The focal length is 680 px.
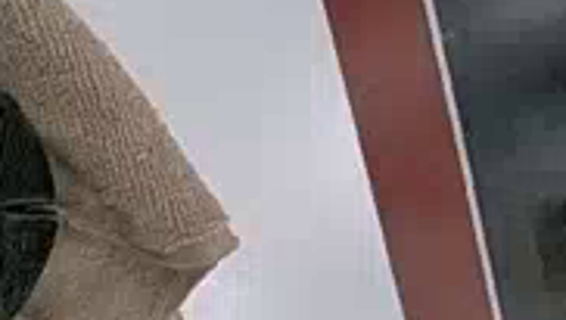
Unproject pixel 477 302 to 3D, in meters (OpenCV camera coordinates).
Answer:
(0.896, 0.663, 3.073)

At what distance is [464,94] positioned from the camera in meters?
3.209

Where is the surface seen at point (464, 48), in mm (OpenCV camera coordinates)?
(872, -533, 3280)

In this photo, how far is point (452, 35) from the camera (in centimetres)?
316.3

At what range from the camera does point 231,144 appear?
1.114 ft

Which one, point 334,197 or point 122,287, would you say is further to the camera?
point 334,197

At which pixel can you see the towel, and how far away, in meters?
(135, 197), 0.236 meters

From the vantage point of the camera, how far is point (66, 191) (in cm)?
23.7

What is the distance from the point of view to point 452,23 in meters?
3.182

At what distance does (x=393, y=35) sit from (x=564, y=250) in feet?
8.939

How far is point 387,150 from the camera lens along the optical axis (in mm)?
2427

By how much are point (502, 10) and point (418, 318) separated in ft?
7.019

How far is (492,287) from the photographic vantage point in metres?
3.255

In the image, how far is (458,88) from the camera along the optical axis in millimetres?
3161

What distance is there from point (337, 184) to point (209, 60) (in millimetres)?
126

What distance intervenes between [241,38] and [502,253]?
334.3cm
